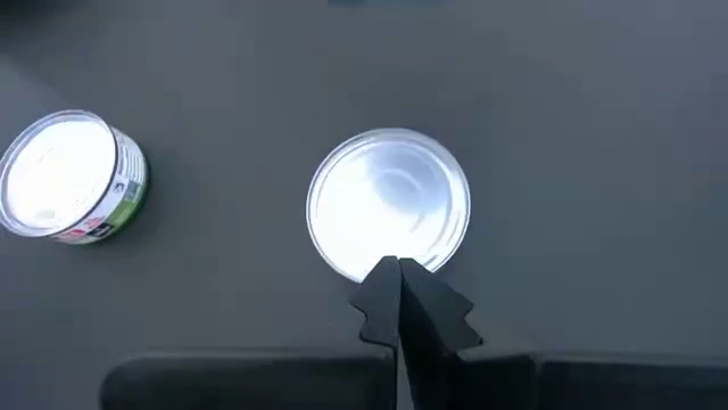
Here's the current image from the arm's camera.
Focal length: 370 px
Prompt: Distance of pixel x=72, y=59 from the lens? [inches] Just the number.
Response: 12.3

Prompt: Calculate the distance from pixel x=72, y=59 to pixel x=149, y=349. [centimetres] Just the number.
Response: 25.7

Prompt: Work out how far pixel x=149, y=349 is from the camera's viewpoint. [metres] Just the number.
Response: 0.227

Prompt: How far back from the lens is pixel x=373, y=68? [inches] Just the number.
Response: 10.3

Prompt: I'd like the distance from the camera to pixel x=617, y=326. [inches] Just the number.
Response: 7.5

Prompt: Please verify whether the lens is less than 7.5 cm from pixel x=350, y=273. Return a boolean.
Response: False

